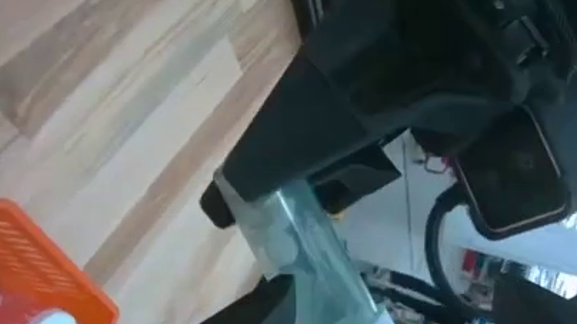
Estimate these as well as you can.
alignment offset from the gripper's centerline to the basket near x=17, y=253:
0.19 metres to the left, 0.05 metres down
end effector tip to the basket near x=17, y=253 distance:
0.23 metres
